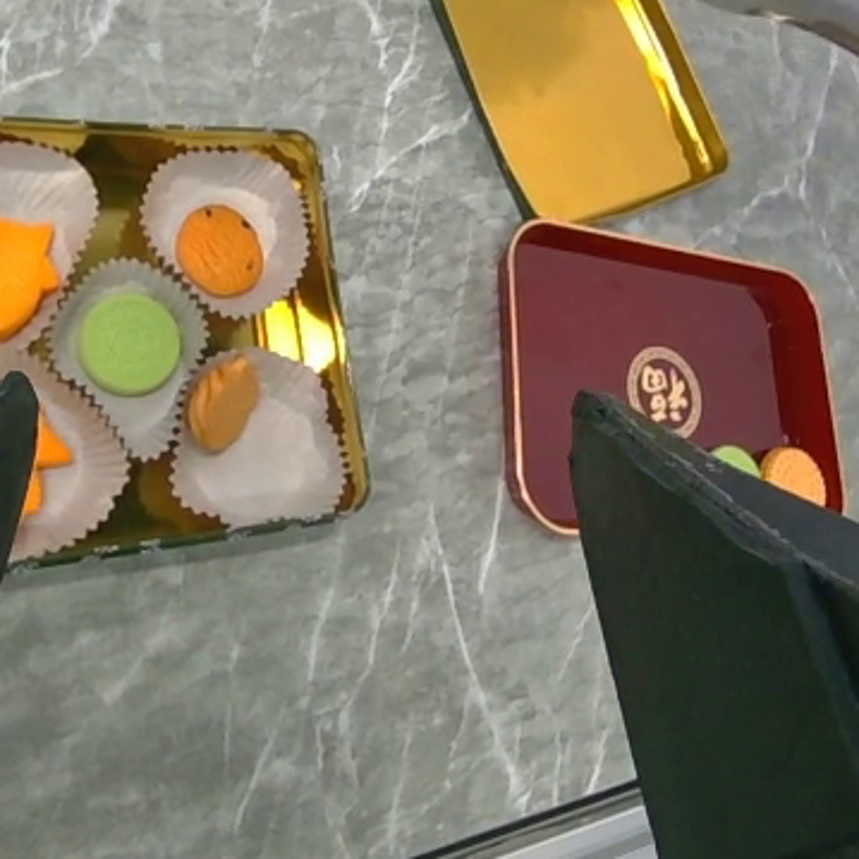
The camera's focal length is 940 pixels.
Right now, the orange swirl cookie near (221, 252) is 285mm from the gripper tips.
